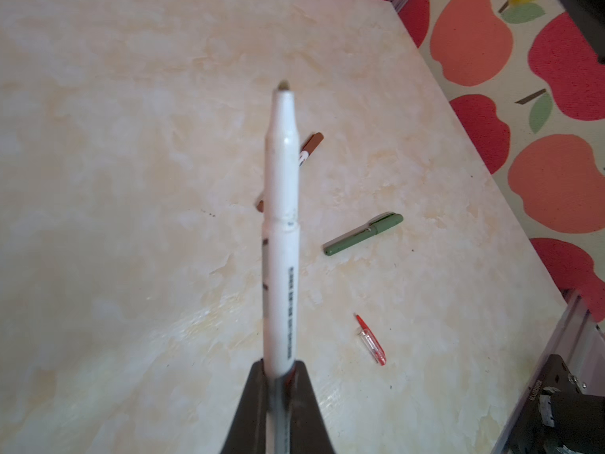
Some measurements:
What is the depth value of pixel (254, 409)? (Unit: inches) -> 2.8
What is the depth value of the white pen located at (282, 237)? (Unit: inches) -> 2.6
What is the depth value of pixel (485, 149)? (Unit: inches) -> 25.5
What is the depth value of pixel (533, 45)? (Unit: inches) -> 21.6
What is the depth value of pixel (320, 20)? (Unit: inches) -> 18.2
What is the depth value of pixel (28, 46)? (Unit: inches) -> 8.2
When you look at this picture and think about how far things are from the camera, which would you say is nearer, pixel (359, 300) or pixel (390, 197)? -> pixel (359, 300)
